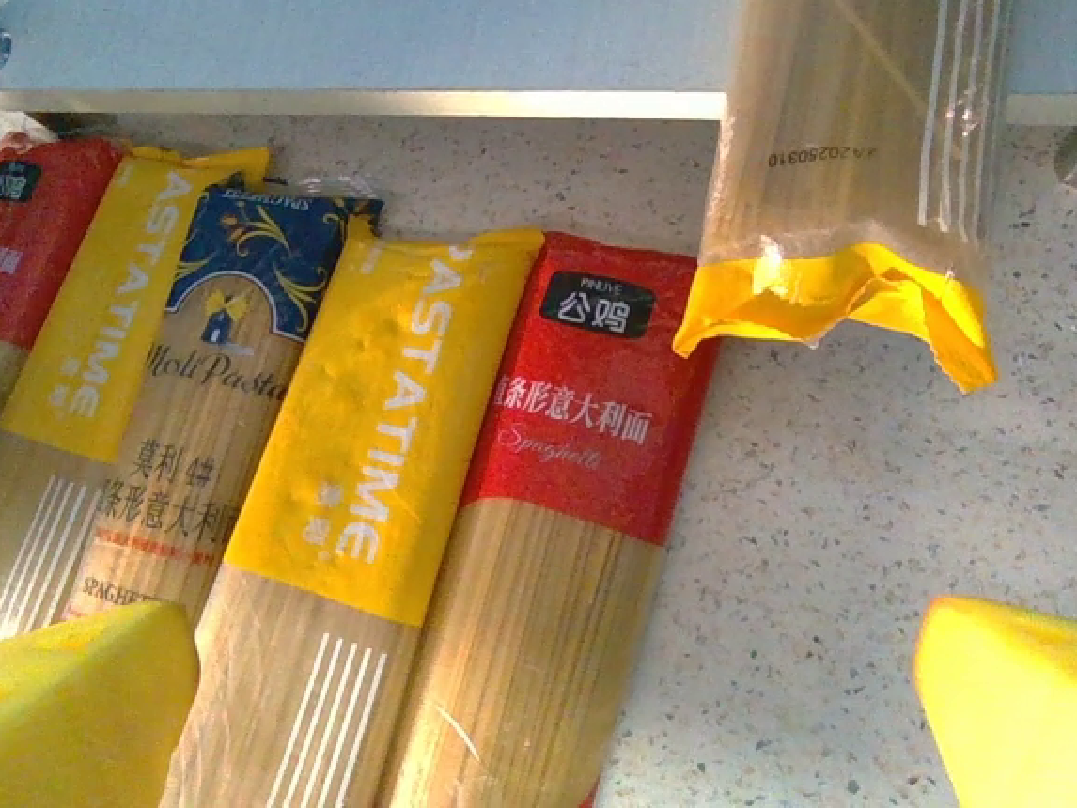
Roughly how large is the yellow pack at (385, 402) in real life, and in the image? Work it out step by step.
Actual size ≈ 14.0 cm
Edge pixels: (321, 595), (439, 242)
Size in the image = √((439 - 321)² + (595 - 242)²) = 372 px
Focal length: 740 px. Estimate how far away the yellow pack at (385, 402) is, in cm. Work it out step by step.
Distance from the camera = focal length × actual size / size in the image = 740 × 14.0 / 372 = 27.8 cm
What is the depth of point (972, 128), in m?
0.19
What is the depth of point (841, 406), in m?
0.27
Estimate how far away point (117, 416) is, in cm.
30.6
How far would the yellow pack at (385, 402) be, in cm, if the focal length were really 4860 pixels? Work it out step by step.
Distance from the camera = focal length × actual size / size in the image = 4860 × 14.0 / 372 = 182.9 cm
